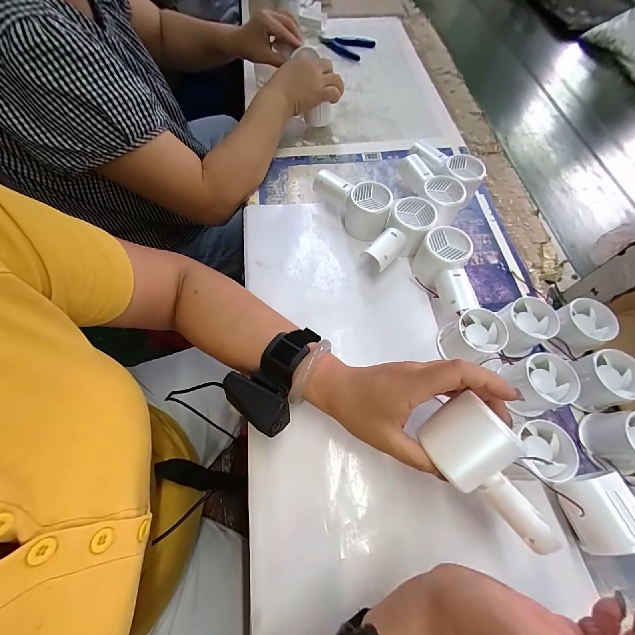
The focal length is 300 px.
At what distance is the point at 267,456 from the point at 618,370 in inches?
14.51

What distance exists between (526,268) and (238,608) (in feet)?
1.93

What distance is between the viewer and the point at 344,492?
289 mm

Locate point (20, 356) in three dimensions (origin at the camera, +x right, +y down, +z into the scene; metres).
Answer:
(-0.174, 0.023, 0.176)

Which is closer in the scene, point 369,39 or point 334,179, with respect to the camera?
point 334,179

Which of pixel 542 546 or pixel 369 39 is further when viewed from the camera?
pixel 369 39

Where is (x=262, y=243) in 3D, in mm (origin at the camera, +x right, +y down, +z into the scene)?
(-76, -101, 414)

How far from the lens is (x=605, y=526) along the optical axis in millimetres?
246

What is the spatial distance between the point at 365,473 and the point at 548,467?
0.16 m

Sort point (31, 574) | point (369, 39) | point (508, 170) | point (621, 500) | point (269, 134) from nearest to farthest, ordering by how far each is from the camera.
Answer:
point (31, 574)
point (621, 500)
point (269, 134)
point (508, 170)
point (369, 39)

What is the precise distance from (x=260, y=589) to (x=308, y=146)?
22.82 inches

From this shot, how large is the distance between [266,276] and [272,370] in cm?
15.4

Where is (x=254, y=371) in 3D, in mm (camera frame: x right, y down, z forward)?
(-61, 53, 296)

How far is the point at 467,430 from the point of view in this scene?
22.2 centimetres

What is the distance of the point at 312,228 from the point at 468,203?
24.1 centimetres

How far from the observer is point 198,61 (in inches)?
23.01

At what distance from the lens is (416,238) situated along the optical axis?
0.38 meters

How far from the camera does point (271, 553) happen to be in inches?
10.56

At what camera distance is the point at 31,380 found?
0.18 m

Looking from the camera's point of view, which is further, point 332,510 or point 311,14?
point 311,14

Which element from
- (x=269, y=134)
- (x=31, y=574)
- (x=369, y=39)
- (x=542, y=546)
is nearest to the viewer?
(x=31, y=574)

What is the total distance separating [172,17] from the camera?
524mm

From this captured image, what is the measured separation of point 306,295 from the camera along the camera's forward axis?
0.39 m
